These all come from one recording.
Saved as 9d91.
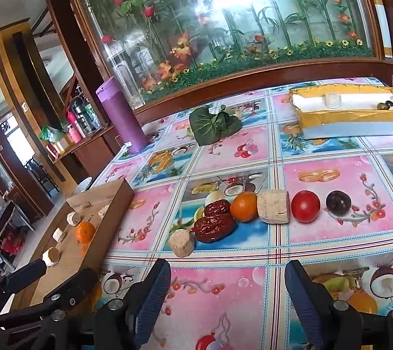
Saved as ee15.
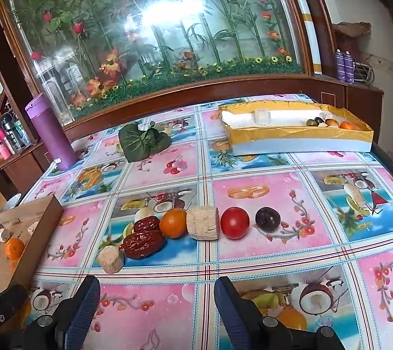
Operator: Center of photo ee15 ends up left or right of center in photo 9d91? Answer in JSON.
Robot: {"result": "right"}
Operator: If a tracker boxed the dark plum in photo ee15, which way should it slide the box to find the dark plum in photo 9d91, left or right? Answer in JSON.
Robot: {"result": "right"}
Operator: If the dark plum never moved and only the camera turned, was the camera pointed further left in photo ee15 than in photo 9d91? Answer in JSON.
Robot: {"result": "no"}
